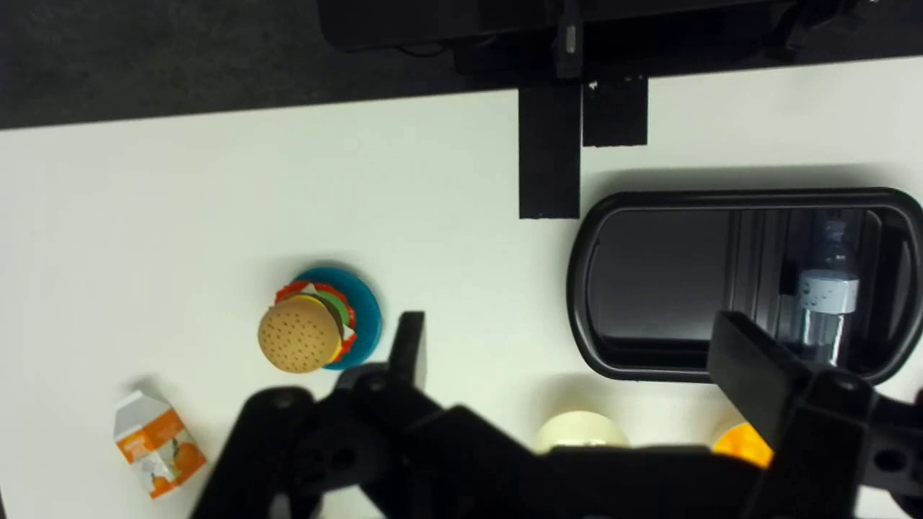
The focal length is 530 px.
Any idea how far the orange carton at pixel [161, 447] is from the cup at pixel [580, 428]? In cm, please.
approximately 40.5 centimeters
How long do you think the orange carton is? In cm, please.
approximately 11.1 centimeters
Along the viewing direction, how far away is the teal dish? In cm, please.
approximately 48.3 centimeters
Which one's nearer, the black tray or the orange carton?
the black tray
